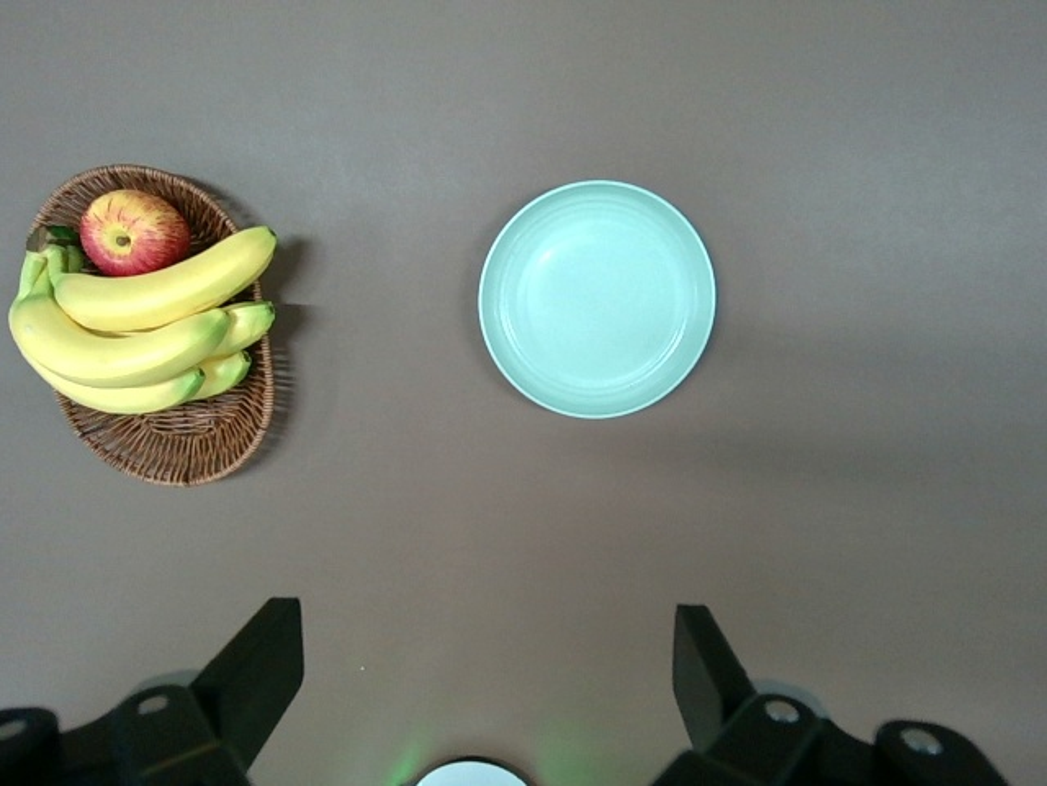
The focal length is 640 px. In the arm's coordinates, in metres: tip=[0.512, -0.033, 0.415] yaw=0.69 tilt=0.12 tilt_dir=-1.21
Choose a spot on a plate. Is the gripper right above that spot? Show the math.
Plate: at (597, 285)
Going straight down, the gripper lands at: (535, 377)
Gap right in the picture ≈ 0.056 m
Gap up in the picture ≈ 0.078 m
Picture right, in the arm's axes = (cos(yaw), sin(yaw)) = (cos(0.69), sin(0.69)) = (0.771, 0.637)
Picture up, in the arm's axes = (-sin(yaw), cos(yaw)) = (-0.637, 0.771)
Move = gap right × picture right + gap up × picture up = 0.056 × (0.771, 0.637) + 0.078 × (-0.637, 0.771) = (-0.007, 0.096) m
Goal = tip + move = (0.512, -0.033) + (-0.007, 0.096) = (0.505, 0.063) m
Length of the move = √((-0.007)² + 0.096²) = 0.096 m
Lined up (within 0.02 m)? 0.096 ≥ 0.02, so no
